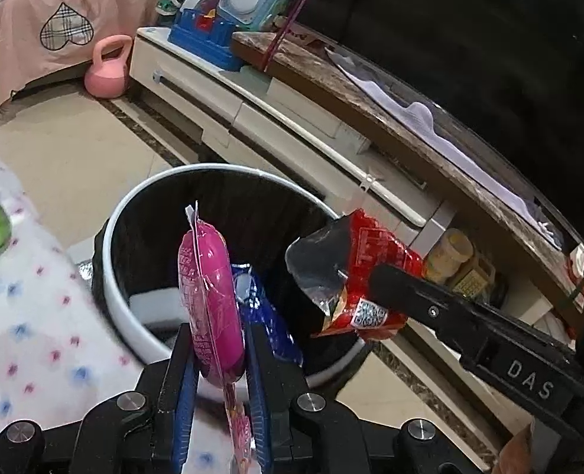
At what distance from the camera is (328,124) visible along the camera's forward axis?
0.922 m

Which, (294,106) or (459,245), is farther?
(294,106)

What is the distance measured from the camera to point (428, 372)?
94.9 centimetres

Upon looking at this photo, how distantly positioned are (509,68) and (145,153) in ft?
3.721

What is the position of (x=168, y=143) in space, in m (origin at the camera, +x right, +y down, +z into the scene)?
(-0.424, -0.333, 1.199)

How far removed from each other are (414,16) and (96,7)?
1078mm

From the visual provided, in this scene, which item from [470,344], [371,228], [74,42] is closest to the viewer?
[470,344]

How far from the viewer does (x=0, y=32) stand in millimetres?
771

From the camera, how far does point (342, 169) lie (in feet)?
2.944

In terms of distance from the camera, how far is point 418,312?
158 mm

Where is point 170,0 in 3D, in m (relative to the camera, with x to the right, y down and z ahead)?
(-0.412, -0.901, 1.115)

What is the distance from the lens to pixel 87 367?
0.582 ft

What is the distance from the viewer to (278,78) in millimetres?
908

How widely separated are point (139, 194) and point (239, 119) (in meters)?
0.812

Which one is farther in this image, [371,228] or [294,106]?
[294,106]

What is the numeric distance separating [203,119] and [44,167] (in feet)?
1.726

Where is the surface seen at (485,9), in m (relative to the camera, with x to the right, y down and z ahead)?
(0.542, -0.576, 0.719)

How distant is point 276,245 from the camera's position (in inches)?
13.89

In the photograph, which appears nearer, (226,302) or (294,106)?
(226,302)

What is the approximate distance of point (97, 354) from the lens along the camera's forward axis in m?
0.185

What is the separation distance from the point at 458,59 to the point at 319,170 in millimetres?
502

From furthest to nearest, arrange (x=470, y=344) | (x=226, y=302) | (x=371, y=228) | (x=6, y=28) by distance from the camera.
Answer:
(x=6, y=28) > (x=371, y=228) > (x=470, y=344) > (x=226, y=302)

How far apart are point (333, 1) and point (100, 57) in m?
0.885
